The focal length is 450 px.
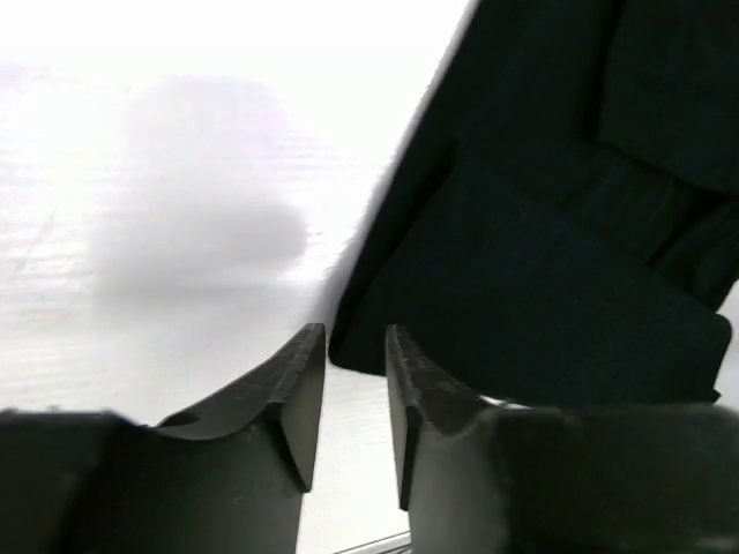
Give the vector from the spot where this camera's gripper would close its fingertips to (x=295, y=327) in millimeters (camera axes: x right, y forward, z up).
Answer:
(-28, 46, -3)

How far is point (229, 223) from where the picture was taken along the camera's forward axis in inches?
6.68

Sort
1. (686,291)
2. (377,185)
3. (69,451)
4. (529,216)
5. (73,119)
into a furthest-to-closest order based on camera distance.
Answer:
(686,291), (529,216), (377,185), (73,119), (69,451)

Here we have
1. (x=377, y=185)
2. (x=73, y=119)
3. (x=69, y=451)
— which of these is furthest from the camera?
(x=377, y=185)

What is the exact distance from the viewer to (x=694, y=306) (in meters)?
0.276

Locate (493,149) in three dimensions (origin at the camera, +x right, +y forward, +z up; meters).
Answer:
(0.053, 0.196, 0.058)

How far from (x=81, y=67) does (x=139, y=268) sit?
0.217 ft

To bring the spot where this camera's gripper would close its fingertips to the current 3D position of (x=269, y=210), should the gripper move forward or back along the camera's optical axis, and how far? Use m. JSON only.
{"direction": "forward", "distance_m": 0.024}

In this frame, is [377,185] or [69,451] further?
[377,185]

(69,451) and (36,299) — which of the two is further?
(36,299)

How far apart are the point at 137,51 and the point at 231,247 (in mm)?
70

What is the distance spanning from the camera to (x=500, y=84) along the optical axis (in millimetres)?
187

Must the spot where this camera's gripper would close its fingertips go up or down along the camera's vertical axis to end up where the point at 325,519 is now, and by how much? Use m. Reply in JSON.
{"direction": "down", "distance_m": 0.113}

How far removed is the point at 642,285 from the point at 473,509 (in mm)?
256

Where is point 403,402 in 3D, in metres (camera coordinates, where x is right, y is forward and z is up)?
(0.006, 0.088, -0.023)

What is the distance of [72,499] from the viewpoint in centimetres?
3.1

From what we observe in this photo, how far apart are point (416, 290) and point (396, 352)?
93 millimetres

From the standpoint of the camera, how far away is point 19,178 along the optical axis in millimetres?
140

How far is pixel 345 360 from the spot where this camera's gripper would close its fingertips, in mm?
60

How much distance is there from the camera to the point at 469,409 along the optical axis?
79 millimetres

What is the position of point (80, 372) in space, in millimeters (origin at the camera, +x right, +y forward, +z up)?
(-110, 168, -33)

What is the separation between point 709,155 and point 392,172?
0.180 metres

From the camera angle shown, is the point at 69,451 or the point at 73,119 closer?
the point at 69,451

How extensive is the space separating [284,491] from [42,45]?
0.469ft

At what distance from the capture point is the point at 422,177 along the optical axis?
19.1cm

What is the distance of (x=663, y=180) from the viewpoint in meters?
0.236

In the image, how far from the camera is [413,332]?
8.33 inches
